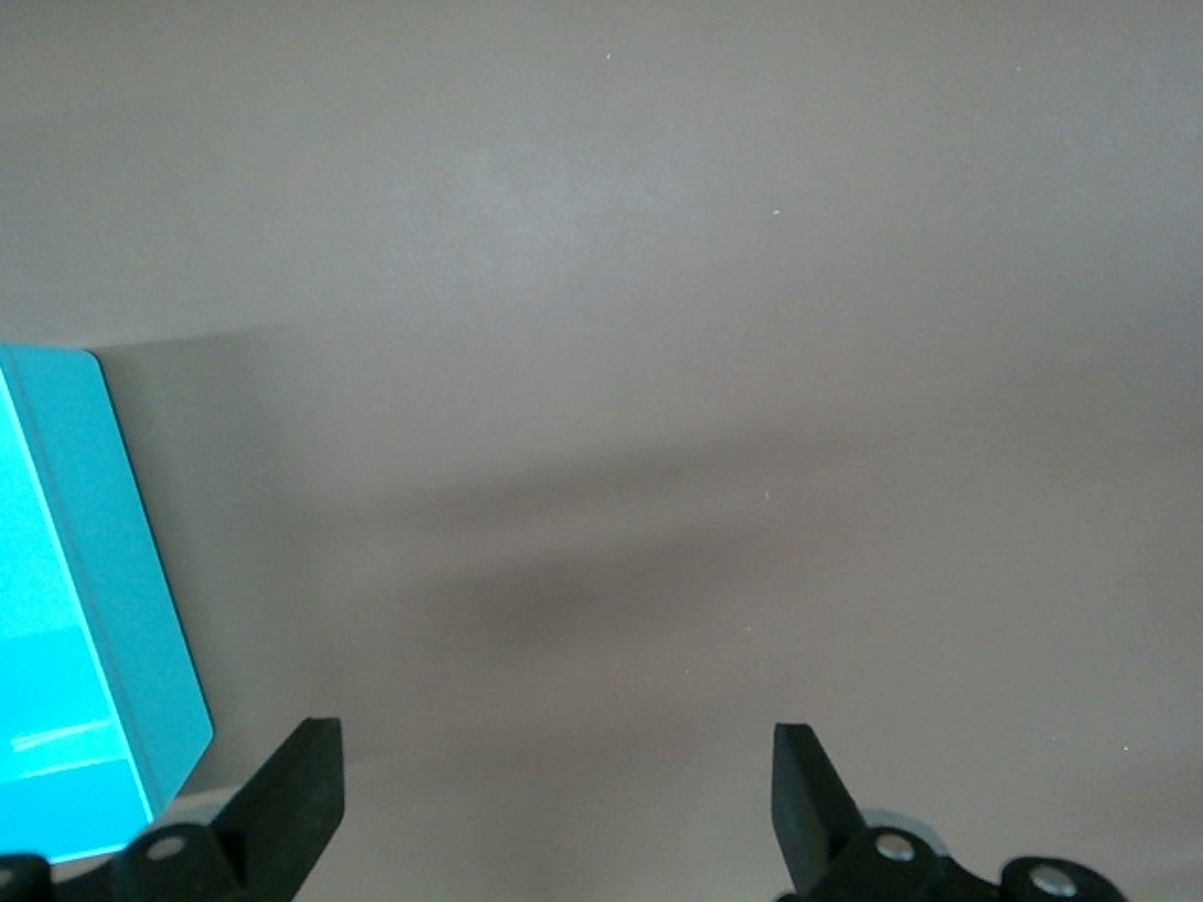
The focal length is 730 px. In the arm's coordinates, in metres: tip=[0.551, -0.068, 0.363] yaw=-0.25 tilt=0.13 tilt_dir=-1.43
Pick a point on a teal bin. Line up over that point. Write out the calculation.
Teal bin: pixel (136, 731)
Where the gripper would land: (566, 439)
Error right in the image ≈ -0.274 m
Error up in the image ≈ -0.161 m
Image right, in the arm's axes = (cos(yaw), sin(yaw)) = (cos(-0.25), sin(-0.25)) = (0.969, -0.247)
Image up, in the arm's axes = (-sin(yaw), cos(yaw)) = (0.247, 0.969)
Move = error right × image right + error up × image up = -0.274 × (0.969, -0.247) + (-0.161) × (0.247, 0.969) = (-0.305, -0.088) m
New position = tip + move = (0.551, -0.068) + (-0.305, -0.088) = (0.246, -0.156) m
Distance to move = √((-0.305)² + (-0.088)²) = 0.317 m
Already lined up (within 0.02 m)? 0.317 ≥ 0.02, so no
